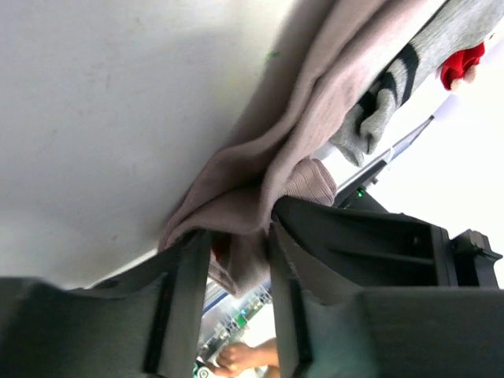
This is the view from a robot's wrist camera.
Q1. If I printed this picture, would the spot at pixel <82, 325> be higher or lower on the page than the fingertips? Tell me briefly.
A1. The spot at pixel <82, 325> is lower in the picture.

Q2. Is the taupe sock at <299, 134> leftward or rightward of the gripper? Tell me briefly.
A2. Should be right.

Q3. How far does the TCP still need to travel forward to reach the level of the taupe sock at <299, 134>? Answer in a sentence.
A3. The taupe sock at <299, 134> is 1.4 centimetres ahead.

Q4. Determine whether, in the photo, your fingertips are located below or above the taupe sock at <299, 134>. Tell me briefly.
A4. The fingertips appear below the taupe sock at <299, 134> in the photo.

